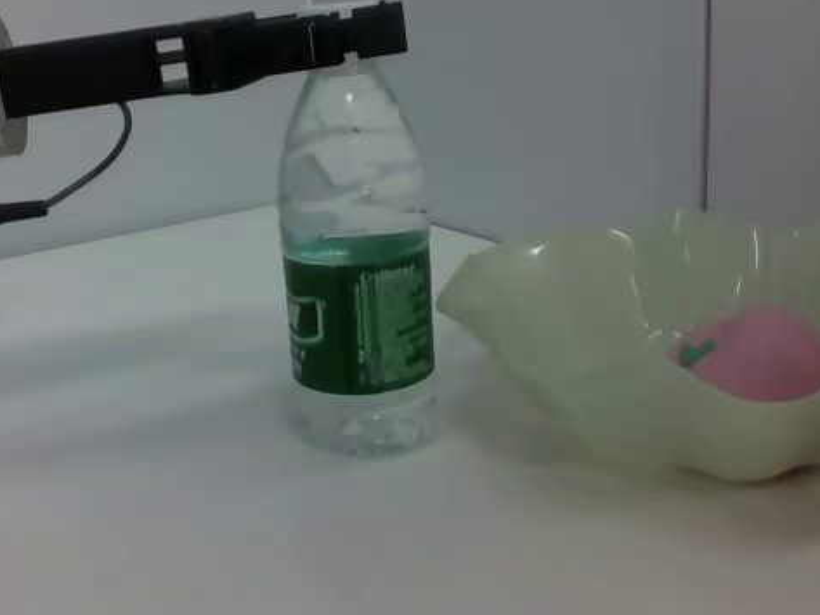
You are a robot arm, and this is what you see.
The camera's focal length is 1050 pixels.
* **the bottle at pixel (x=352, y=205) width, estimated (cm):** 5.6
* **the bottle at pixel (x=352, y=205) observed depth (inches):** 15.6
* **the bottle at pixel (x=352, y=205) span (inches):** 6.2
